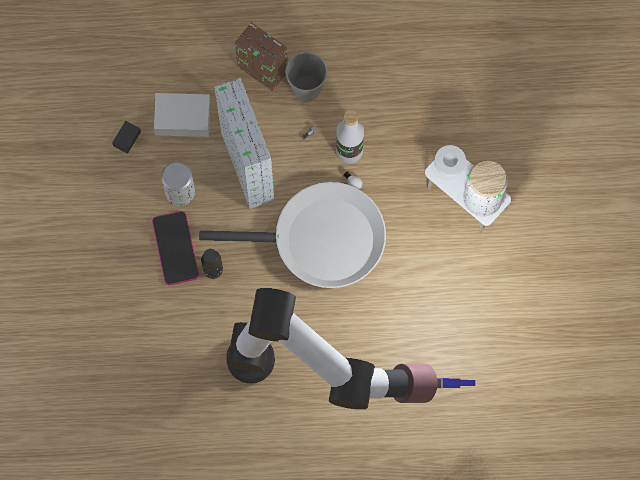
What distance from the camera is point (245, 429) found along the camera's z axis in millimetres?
4355

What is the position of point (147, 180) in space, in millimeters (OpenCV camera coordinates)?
(-382, -132, 4507)

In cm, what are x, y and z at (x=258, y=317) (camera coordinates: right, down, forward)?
(-11.9, 14.9, 391.8)

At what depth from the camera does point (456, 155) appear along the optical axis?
14.425 feet

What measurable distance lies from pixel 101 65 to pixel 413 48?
705mm

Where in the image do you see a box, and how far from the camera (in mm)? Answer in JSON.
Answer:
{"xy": [245, 143], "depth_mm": 4213}

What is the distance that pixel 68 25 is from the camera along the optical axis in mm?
4606

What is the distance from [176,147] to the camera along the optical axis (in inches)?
178.25

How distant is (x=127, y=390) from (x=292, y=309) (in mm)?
595

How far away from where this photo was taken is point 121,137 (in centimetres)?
450.8

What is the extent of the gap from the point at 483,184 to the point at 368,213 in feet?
1.087

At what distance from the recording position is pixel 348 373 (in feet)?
13.142

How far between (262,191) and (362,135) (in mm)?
248

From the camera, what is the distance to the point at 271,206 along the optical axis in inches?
176.79

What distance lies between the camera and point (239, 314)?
4.424 metres
